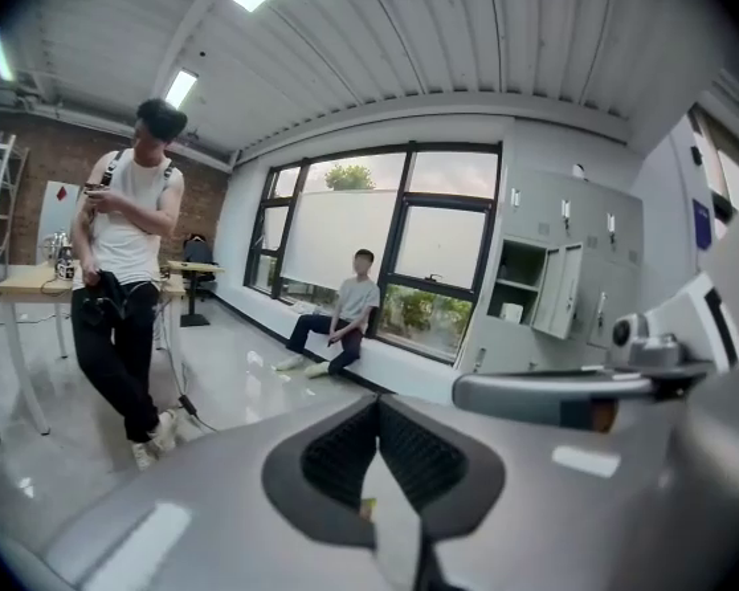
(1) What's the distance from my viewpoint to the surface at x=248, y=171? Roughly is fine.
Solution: That's 269 centimeters.
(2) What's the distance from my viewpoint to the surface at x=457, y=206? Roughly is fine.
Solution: That's 163 centimeters.
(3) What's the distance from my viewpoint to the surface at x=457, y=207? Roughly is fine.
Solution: That's 164 centimeters.
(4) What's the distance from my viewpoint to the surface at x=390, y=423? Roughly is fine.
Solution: That's 9 centimeters.
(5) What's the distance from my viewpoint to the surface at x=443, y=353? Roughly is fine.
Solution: That's 172 centimeters.
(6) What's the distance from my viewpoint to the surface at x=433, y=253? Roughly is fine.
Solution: That's 174 centimeters.
